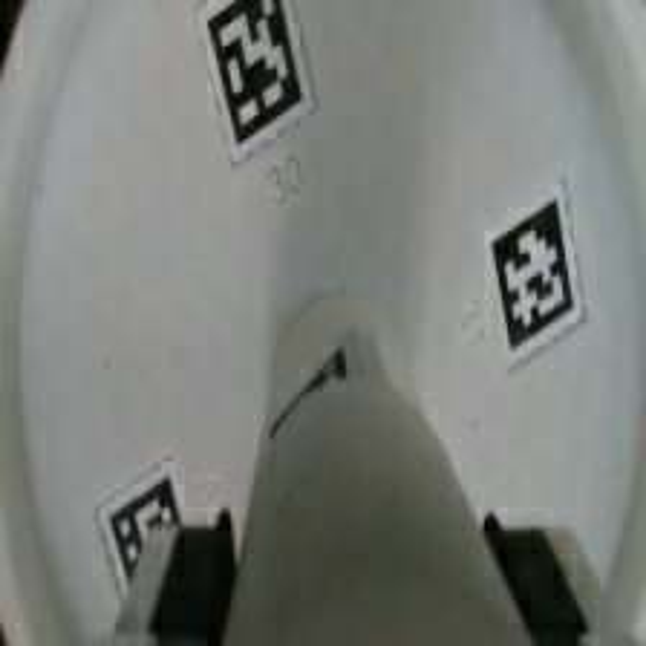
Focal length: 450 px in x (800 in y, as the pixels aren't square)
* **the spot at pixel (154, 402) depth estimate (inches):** 5.4
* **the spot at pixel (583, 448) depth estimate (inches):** 5.7
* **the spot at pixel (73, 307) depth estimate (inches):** 5.2
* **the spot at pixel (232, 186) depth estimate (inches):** 5.2
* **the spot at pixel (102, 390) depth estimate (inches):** 5.3
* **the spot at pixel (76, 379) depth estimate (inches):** 5.3
